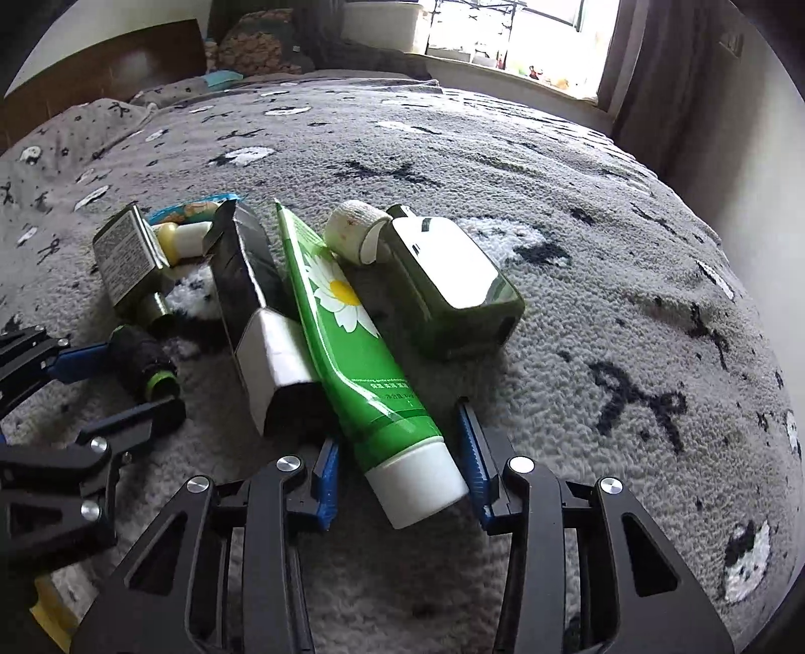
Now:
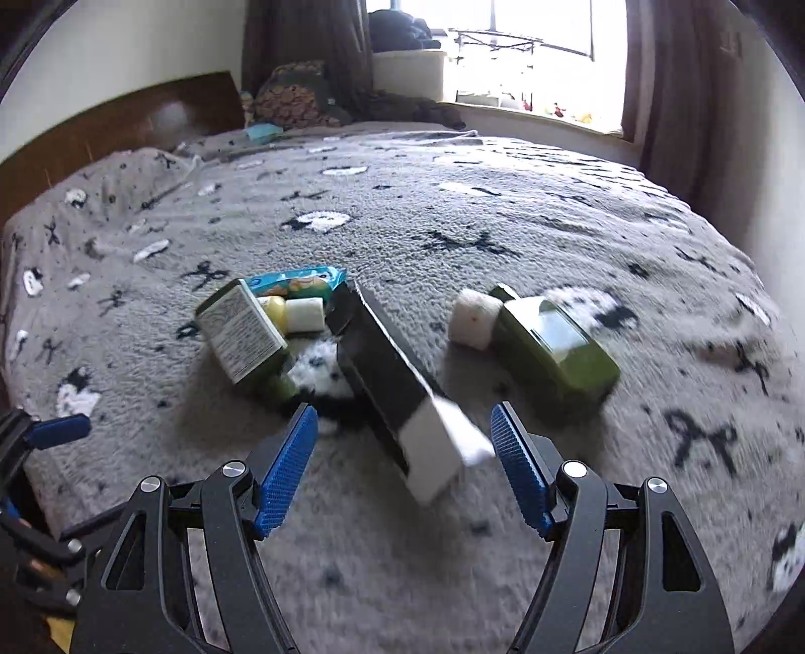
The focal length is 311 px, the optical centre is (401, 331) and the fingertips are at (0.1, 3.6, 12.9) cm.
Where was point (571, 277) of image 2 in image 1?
[495, 210]
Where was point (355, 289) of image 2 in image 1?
[234, 206]
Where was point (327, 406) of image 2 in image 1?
[193, 327]
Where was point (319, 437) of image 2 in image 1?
[180, 359]
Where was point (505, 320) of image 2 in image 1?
[385, 235]
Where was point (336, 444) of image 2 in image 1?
[193, 367]
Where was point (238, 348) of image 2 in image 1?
[120, 271]
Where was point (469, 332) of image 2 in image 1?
[343, 248]
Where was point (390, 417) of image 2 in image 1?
[231, 335]
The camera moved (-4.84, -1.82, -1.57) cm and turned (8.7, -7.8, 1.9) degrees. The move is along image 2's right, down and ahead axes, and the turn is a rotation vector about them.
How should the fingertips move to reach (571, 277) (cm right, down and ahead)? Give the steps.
Match in image 1: (495, 210)
Lens distortion: too large to triangulate
Estimated depth ≈ 25.1 cm
Right of the camera ≈ 15.6 cm
Down from the camera ≈ -4.9 cm
Offset = (right, down, depth) − fingertips = (15.6, -4.9, 25.1) − (0.1, 3.6, 12.9) = (15.5, -8.5, 12.2) cm
Between the fingers? no
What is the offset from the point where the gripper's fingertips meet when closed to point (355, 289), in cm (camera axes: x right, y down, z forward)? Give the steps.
Match in image 1: (234, 206)
Lens distortion: too large to triangulate
Estimated depth ≈ 18.4 cm
Right of the camera = (x − centre x) × depth / focal length = (355 − 401) × 18.4 / 311 = -2.7 cm
Down from the camera = (y − centre y) × depth / focal length = (289 − 331) × 18.4 / 311 = -2.5 cm
Offset = (right, down, depth) − fingertips = (-2.7, -2.5, 18.4) − (0.1, 3.6, 12.9) = (-2.8, -6.1, 5.5) cm
Between the fingers? no
